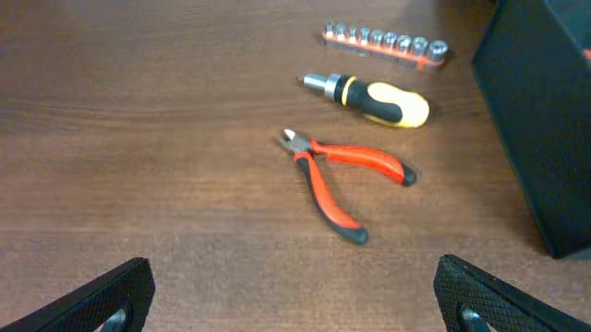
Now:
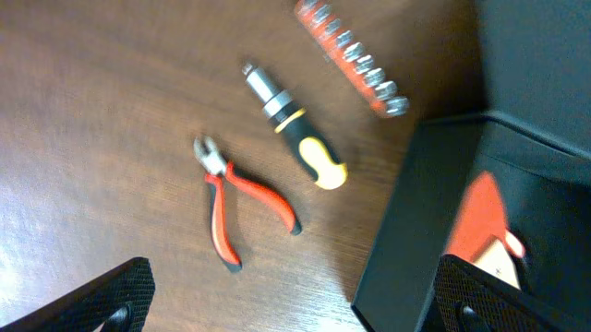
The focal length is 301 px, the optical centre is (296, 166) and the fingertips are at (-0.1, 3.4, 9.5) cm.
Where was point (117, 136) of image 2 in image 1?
[212, 159]
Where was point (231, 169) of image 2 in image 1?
[315, 143]
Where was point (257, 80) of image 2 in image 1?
[310, 79]
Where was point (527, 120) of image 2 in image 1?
out of view
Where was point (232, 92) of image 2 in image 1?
[296, 101]
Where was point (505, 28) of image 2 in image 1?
out of view
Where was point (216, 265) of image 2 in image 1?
[338, 249]
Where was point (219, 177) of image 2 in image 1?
[307, 152]
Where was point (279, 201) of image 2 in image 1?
[375, 152]
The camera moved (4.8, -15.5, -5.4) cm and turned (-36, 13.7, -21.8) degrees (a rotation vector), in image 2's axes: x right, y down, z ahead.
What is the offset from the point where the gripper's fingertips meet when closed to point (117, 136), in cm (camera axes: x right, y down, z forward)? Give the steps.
Match in image 1: (212, 159)
Lens distortion: small
With the camera's turn undone = (212, 159) rotated by (36, -13.7, 21.8) degrees = (144, -145)
Shift in y = -145 − 136 = -281 px
Pixels from centre = -145 − 166 = -311 px
Depth = (focal length × move down − pixels from centre × move ahead) / shift = (301 × (-15.5) − (-311) × (-5.4)) / (-281) = (-4665.5 − 1679.4) / (-281) = -6344.9 / (-281) = 22.6 cm
Right of the camera = (x − centre x) × depth / focal length = (117 − 296) × 22.6 / 301 = -13.4 cm
Down from the camera = (y − centre y) × depth / focal length = (136 − 166) × 22.6 / 301 = -2.3 cm
Offset = (right, down, depth) − fingertips = (-13.4, -2.3, 22.6) − (-0.1, 3.4, 9.5) = (-13.3, -5.7, 13.1) cm
If I closed now, would that point be between the fingertips? no
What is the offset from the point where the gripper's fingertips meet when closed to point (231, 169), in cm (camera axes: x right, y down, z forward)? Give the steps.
Match in image 1: (315, 143)
Lens distortion: small
With the camera's turn undone = (315, 143) rotated by (36, -13.7, 21.8) degrees = (291, -90)
Shift in y = -90 − 169 = -259 px
Pixels from centre = -90 − 166 = -256 px
Depth = (focal length × move down − pixels from centre × move ahead) / shift = (301 × (-15.5) − (-256) × (-5.4)) / (-259) = (-4665.5 − 1382.4) / (-259) = -6047.9 / (-259) = 23.4 cm
Right of the camera = (x − centre x) × depth / focal length = (231 − 296) × 23.4 / 301 = -5.1 cm
Down from the camera = (y − centre y) × depth / focal length = (169 − 166) × 23.4 / 301 = 0.2 cm
Offset = (right, down, depth) − fingertips = (-5.1, 0.2, 23.4) − (-0.1, 3.4, 9.5) = (-5.0, -3.2, 13.9) cm
If I closed now, would that point be between the fingertips? no
